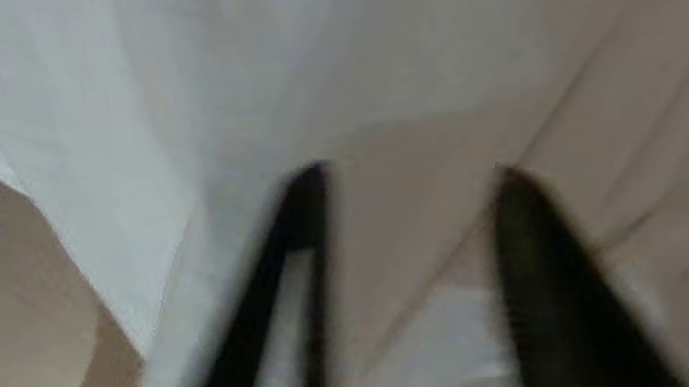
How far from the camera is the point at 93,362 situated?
1250mm

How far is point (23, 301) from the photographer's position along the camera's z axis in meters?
1.363

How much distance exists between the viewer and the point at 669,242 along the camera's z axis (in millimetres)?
243

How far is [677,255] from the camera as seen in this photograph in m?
0.245

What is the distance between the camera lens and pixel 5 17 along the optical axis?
178 millimetres

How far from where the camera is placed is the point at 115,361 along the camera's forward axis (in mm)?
1228

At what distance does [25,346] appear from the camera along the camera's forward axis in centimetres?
134.3
